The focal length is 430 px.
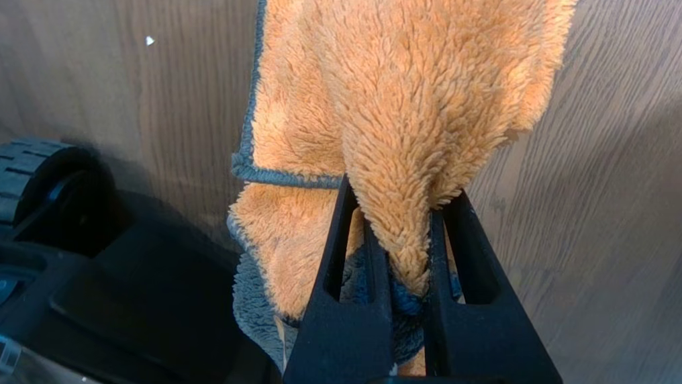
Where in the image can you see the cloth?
(401, 88)

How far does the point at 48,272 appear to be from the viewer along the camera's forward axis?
1.044ft

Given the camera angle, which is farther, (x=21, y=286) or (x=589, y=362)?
(x=589, y=362)

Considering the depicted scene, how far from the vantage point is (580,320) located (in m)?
0.568

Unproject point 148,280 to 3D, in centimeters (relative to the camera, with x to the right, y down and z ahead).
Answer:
(-17.8, 8.1, 40.3)

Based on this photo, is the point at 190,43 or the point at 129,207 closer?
the point at 190,43

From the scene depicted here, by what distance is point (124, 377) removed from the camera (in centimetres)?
31.2

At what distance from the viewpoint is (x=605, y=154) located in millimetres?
427

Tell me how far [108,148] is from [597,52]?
504 mm

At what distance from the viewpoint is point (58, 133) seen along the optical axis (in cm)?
47.5

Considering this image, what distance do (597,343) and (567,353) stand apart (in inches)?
1.69

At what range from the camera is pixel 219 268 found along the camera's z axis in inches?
19.83

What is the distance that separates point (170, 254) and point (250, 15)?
0.256 metres

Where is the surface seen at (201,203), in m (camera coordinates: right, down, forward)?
(-0.163, 0.013, 0.509)

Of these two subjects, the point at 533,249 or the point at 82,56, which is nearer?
the point at 82,56

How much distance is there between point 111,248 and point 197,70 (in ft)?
0.629

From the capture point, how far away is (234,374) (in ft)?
1.354

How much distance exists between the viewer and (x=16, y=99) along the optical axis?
1.497 ft

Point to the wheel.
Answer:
(18, 172)
